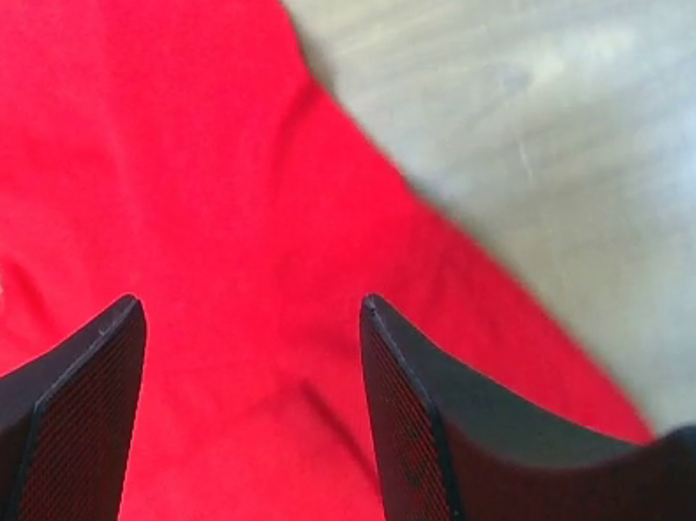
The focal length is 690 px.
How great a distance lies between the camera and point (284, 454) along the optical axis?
248 millimetres

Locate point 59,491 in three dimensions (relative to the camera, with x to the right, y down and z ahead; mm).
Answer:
(-39, 31, 91)

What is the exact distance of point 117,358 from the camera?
0.121 meters

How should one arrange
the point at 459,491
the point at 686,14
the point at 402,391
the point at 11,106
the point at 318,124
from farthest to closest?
the point at 11,106 → the point at 318,124 → the point at 686,14 → the point at 402,391 → the point at 459,491

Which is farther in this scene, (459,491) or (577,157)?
(577,157)

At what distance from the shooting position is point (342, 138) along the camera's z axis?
230 mm

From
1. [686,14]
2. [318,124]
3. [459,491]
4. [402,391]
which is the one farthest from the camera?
[318,124]

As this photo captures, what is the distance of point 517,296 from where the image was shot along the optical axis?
218 mm

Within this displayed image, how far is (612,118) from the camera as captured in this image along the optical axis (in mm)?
204

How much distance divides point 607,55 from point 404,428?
145 mm

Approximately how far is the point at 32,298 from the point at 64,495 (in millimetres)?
211

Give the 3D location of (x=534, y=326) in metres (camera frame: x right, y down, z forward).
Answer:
(0.056, 0.020, 0.217)

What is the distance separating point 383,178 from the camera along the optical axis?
0.227m

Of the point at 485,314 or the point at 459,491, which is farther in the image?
the point at 485,314

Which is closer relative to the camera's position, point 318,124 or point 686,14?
point 686,14

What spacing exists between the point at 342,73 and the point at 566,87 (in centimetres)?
7.0

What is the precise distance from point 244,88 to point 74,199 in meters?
0.086

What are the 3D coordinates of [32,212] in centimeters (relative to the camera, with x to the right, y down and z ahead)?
(-13.1, -2.0, 27.5)

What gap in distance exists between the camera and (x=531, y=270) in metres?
0.216

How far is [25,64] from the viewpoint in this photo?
0.882 feet

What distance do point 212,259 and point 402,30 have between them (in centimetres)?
10.4

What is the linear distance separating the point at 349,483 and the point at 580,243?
11.0 cm

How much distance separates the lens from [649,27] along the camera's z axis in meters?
0.198
